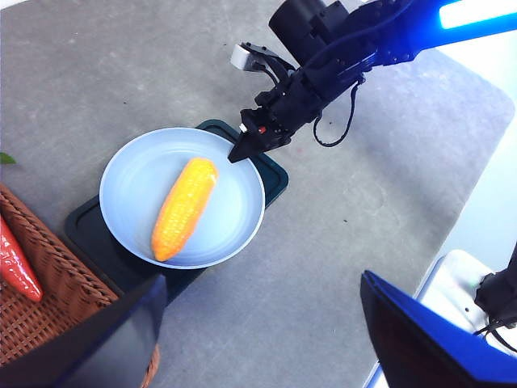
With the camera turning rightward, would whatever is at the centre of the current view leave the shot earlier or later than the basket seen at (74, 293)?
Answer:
later
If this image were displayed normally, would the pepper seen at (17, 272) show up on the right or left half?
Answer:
left
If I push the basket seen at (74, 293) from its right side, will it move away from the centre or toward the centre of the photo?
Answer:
away from the centre
